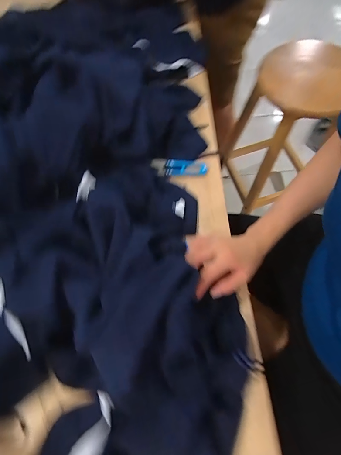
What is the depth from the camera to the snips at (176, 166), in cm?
50.0
